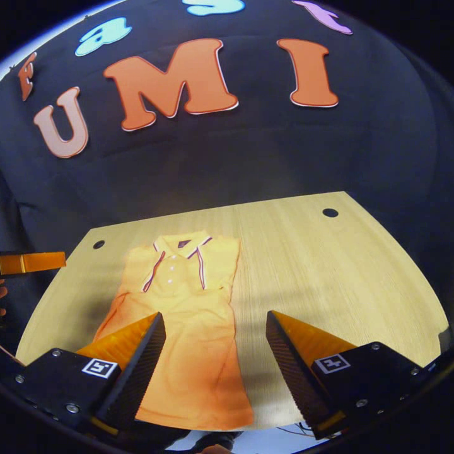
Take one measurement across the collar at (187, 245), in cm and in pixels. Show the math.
Physical size ≈ 15.4 cm
Edge pixels: (155, 249), (206, 243)
Size in pixels = √((206 − 155)² + (249 − 243)²) = 51 px
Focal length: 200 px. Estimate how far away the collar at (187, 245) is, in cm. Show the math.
Depth = focal length × physical size / size in pixels = 200 × 15.4 / 51 = 60.4 cm
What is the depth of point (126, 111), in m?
0.467
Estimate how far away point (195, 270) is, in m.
0.481
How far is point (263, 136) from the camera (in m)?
0.531
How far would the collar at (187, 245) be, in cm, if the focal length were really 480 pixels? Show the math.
Depth = focal length × physical size / size in pixels = 480 × 15.4 / 51 = 144.9 cm
